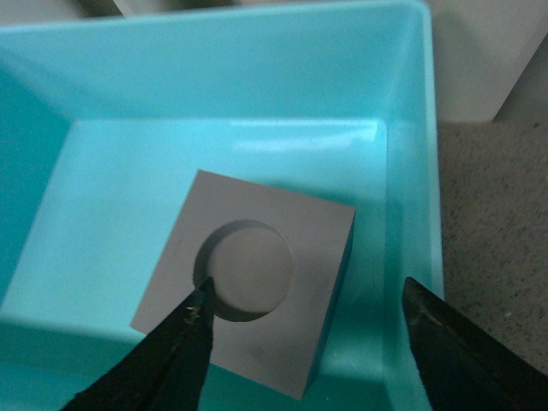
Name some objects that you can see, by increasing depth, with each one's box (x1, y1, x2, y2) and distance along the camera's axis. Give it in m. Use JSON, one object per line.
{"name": "gray square block", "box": [132, 171, 355, 399], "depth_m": 0.175}
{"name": "turquoise plastic bin", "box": [0, 1, 443, 411], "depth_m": 0.329}

